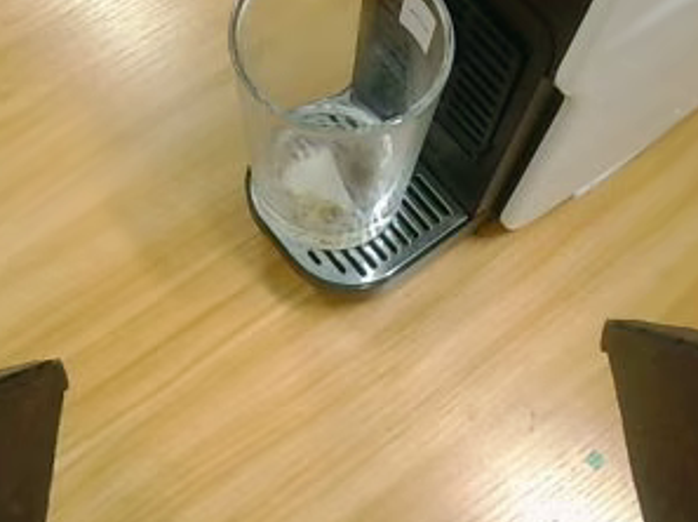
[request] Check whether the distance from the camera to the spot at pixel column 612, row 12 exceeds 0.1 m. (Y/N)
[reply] Y
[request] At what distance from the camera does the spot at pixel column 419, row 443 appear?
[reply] 0.295 m
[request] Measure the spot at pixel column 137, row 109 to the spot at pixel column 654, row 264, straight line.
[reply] 0.259 m
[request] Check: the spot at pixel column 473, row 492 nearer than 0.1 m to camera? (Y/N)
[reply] N
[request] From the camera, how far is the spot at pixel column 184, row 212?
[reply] 0.334 m
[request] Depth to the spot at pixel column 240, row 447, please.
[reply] 0.286 m
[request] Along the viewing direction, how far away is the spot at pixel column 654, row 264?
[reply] 0.346 m
